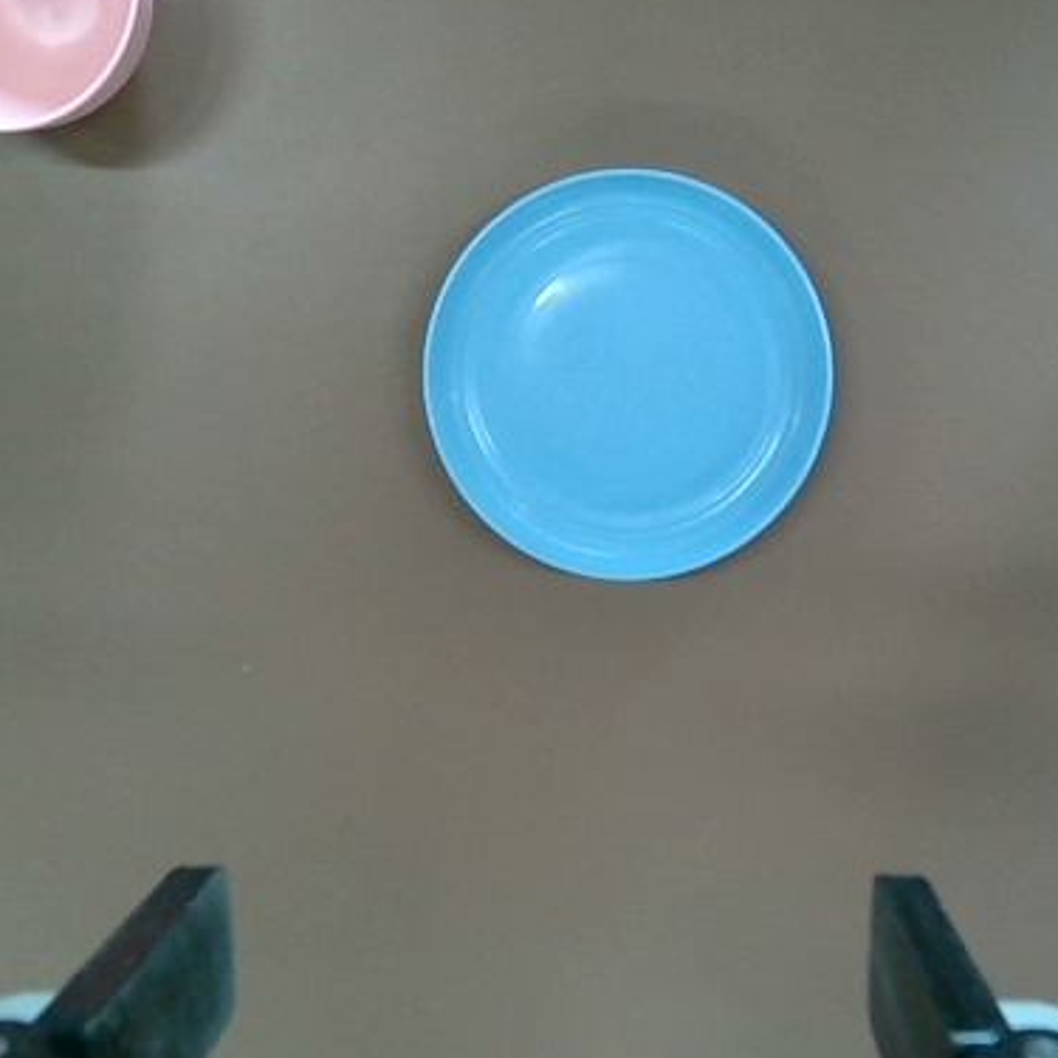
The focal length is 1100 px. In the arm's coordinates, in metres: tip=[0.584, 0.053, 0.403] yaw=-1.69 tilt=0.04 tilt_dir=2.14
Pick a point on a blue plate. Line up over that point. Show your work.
Blue plate: at (630, 351)
Spot straight below the gripper: (629, 510)
Gap right in the picture ≈ 0.002 m
Gap up in the picture ≈ 0.080 m
Picture right, in the arm's axes = (cos(yaw), sin(yaw)) = (cos(-1.69), sin(-1.69)) = (-0.119, -0.993)
Picture up, in the arm's axes = (-sin(yaw), cos(yaw)) = (0.993, -0.119)
Move = gap right · picture right + gap up · picture up = 0.002 · (-0.119, -0.993) + 0.080 · (0.993, -0.119) = (0.079, -0.012) m
New position = tip + move = (0.584, 0.053) + (0.079, -0.012) = (0.663, 0.041) m
Distance to move = √(0.079² + (-0.012)²) = 0.080 m
Lined up to begin with (within 0.02 m)? 0.080 ≥ 0.02, so no
